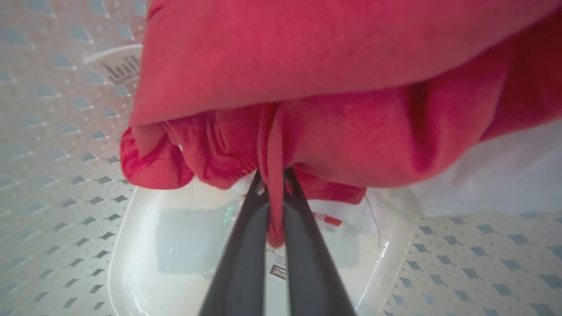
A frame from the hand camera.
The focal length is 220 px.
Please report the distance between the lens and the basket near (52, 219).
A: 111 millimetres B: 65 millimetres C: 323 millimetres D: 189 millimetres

A: 111 millimetres

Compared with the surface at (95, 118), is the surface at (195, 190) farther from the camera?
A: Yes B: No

A: Yes

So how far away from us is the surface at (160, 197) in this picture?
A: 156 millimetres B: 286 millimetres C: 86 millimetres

A: 156 millimetres

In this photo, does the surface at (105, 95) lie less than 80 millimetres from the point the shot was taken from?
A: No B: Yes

A: No

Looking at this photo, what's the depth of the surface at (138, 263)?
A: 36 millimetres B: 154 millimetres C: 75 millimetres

B: 154 millimetres

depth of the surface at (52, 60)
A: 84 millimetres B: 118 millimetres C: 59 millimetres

A: 84 millimetres

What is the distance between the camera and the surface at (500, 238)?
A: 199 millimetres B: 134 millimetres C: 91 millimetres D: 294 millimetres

C: 91 millimetres

